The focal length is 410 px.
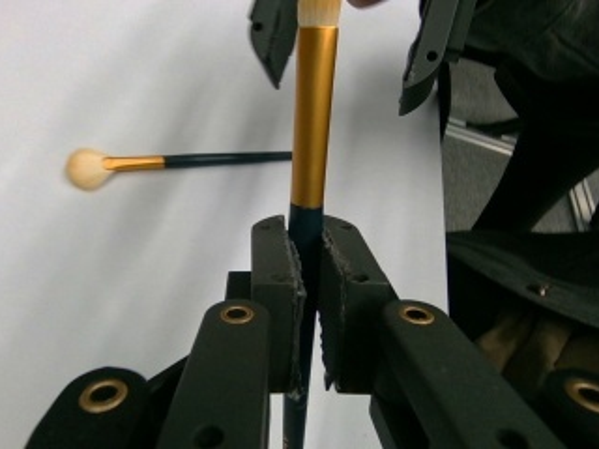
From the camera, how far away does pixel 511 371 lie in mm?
315

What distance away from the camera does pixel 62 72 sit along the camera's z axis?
271mm

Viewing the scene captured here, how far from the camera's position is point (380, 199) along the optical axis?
0.28 meters

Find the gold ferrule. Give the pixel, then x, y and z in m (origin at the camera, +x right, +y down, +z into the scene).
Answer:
[313, 103], at (0.003, -0.025, 0.085)

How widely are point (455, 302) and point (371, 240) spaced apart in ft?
0.47

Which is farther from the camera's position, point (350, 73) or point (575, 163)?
point (575, 163)

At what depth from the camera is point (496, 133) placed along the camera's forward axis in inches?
53.15

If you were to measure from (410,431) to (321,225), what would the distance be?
0.156 feet

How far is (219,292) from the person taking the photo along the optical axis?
213mm

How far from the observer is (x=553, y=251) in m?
0.37

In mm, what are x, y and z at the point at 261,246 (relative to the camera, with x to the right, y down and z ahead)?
(-9, 5, 93)

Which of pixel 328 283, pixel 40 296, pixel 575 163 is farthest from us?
pixel 575 163

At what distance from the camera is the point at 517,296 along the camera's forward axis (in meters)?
0.35

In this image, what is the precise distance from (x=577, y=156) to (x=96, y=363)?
0.47 m

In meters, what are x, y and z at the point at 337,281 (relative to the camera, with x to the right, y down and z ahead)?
(0.008, 0.012, 0.083)

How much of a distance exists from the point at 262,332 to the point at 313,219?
0.04 metres

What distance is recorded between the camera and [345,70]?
347mm

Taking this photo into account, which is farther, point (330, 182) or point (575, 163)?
point (575, 163)
